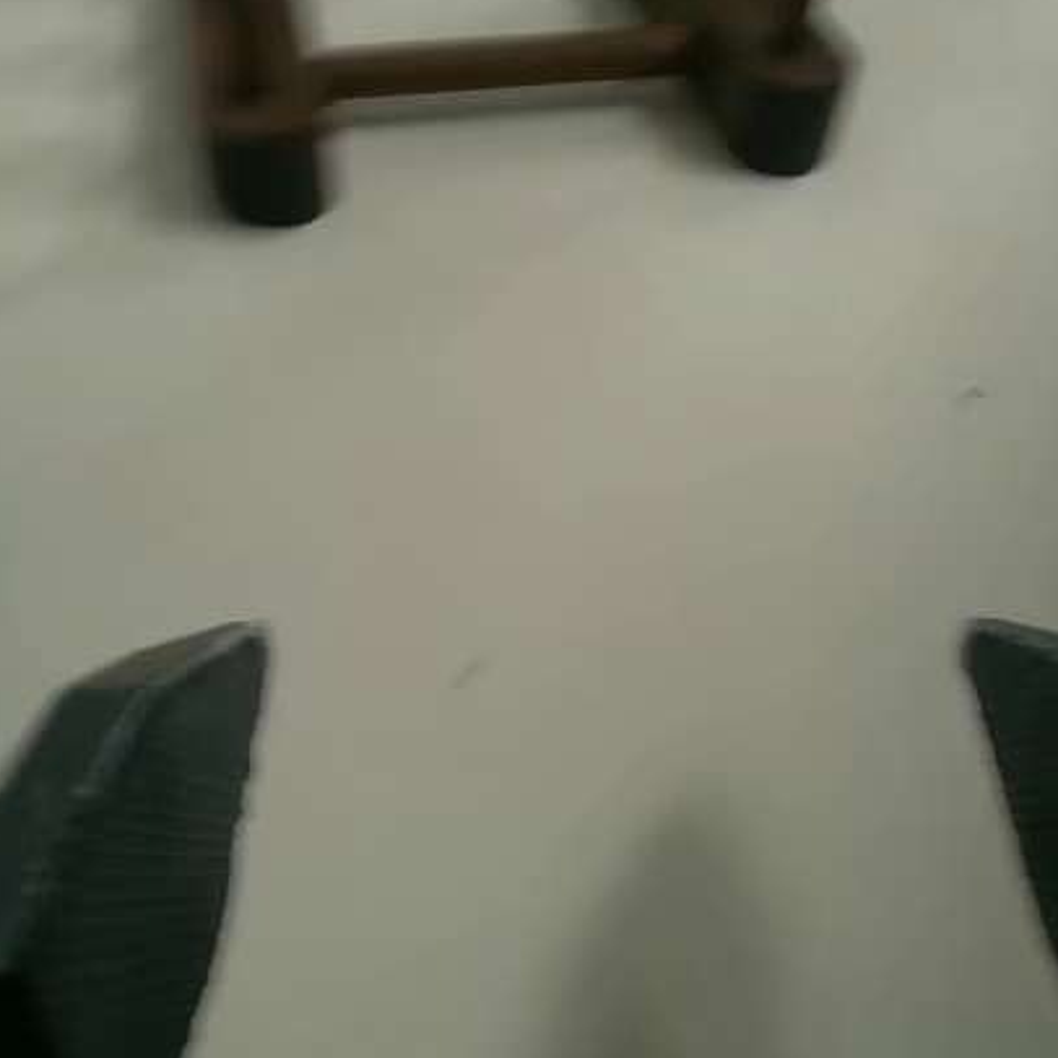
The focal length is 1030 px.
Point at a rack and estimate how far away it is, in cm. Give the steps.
Pixel: (521, 74)
Opposite edges: (196, 84), (846, 84)
Size in the image = 846 - 196 = 650 px
Actual size: about 12.7 cm
Distance = focal length * actual size / size in the image = 1030 * 12.7 / 650 = 20.1 cm
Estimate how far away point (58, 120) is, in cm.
22.0
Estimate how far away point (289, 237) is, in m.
0.200
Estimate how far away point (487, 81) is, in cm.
21.3
